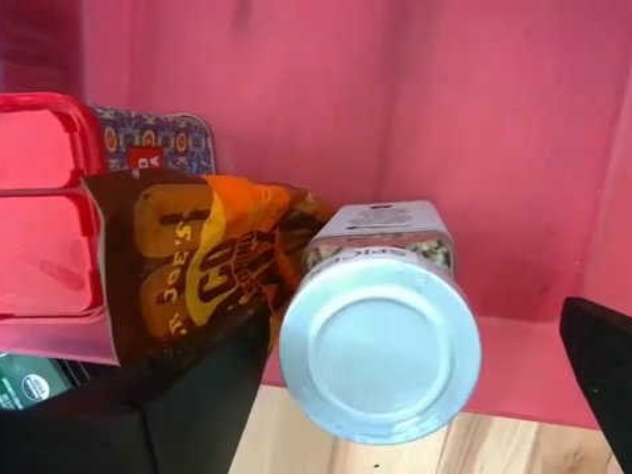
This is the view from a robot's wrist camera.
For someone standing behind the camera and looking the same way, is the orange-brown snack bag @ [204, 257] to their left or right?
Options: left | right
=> left
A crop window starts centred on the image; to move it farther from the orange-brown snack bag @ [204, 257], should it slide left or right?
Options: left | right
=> right
